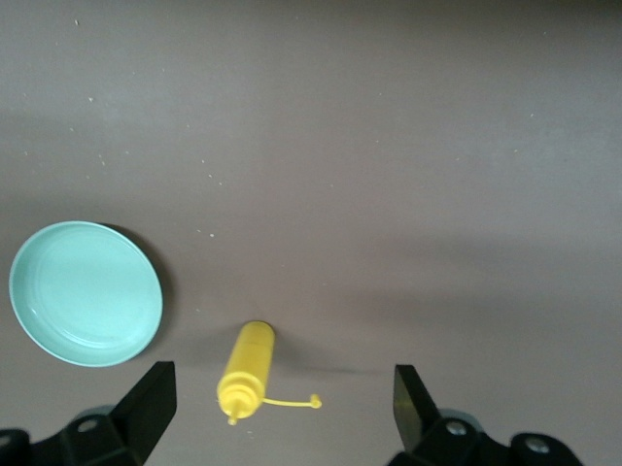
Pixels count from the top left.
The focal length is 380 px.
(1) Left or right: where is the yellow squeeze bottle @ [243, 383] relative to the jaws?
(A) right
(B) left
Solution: (B) left
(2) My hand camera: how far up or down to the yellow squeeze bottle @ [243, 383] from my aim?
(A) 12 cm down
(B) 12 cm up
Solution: (A) 12 cm down
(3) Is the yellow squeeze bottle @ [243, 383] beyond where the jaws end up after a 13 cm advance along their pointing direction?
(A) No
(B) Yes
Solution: (B) Yes
